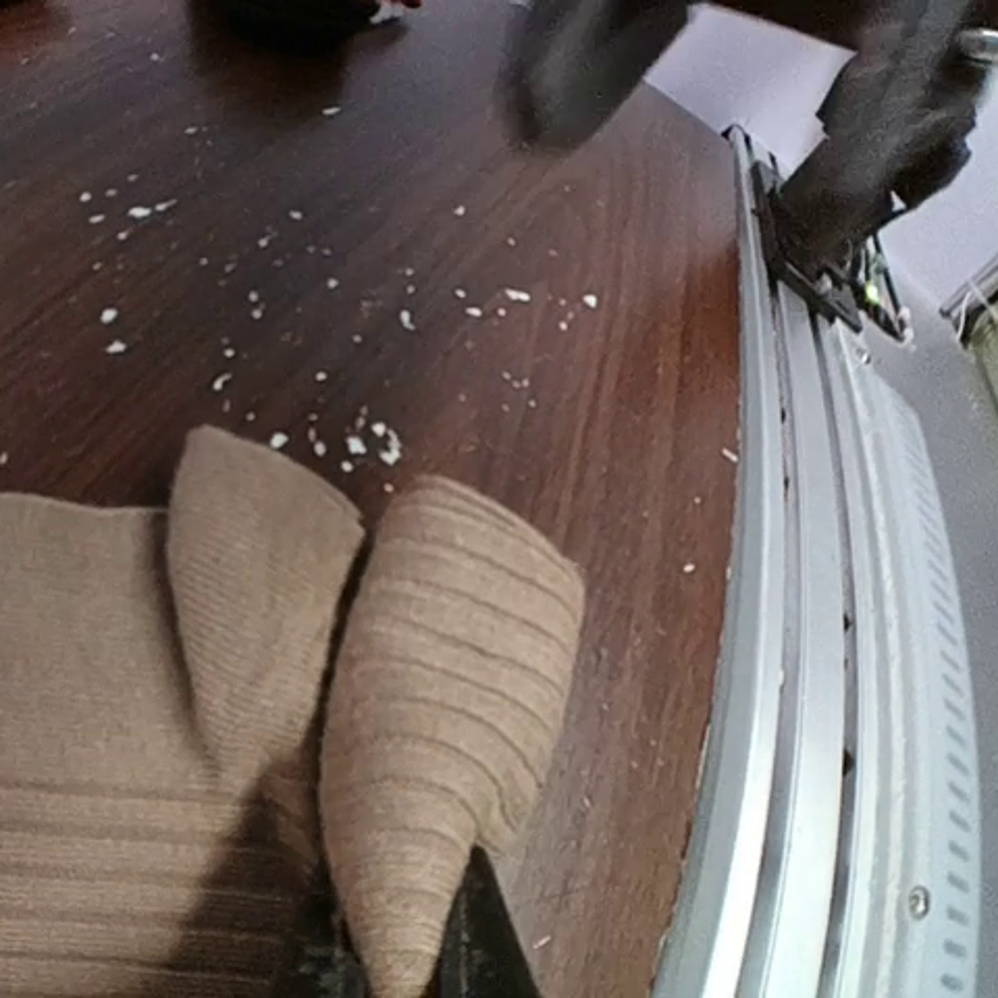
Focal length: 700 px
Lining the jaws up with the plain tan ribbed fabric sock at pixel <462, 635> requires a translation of one centimetre right and three centimetres up.
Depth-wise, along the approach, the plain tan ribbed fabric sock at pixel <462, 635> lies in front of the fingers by two centimetres.
